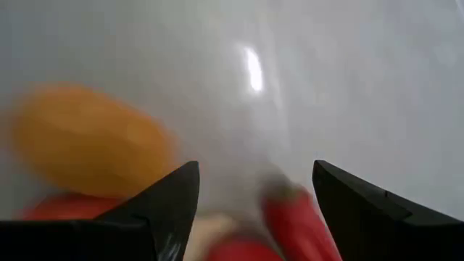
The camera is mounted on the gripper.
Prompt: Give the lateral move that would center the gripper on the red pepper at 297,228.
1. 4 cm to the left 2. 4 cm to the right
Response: 2

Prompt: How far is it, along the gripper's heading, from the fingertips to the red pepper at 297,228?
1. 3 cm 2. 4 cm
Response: 2

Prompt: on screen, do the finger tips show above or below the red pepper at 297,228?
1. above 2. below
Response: 1

